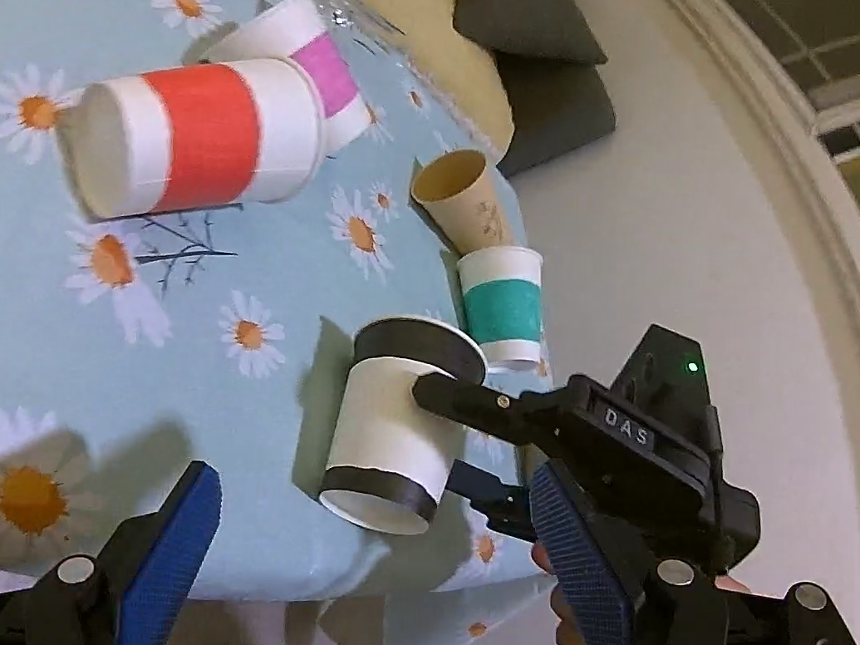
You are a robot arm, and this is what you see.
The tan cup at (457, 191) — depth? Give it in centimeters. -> 42.9 centimeters
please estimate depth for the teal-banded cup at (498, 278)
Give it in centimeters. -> 39.9 centimeters
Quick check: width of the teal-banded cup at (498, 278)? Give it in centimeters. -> 6.3 centimeters
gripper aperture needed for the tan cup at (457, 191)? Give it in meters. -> 0.059 meters
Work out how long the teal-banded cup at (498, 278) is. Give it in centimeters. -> 9.8 centimeters
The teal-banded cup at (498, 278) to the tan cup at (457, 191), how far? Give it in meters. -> 0.088 meters
